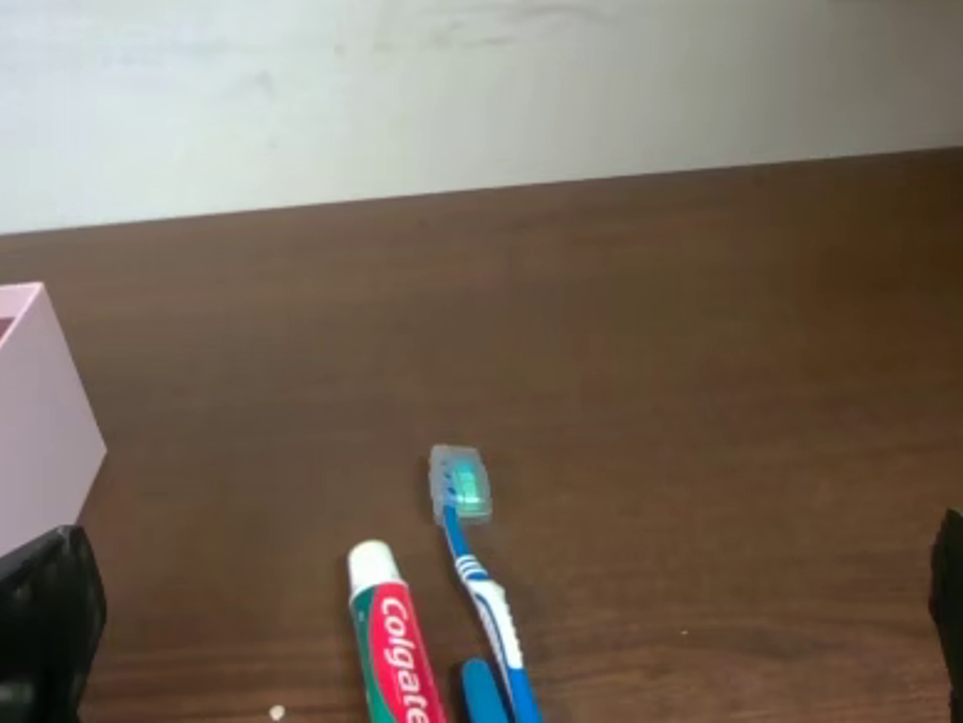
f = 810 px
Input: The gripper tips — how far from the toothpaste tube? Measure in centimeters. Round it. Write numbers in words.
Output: eighteen centimetres
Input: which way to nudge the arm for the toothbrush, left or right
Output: left
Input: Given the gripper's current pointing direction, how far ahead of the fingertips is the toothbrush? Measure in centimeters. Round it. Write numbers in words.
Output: eighteen centimetres
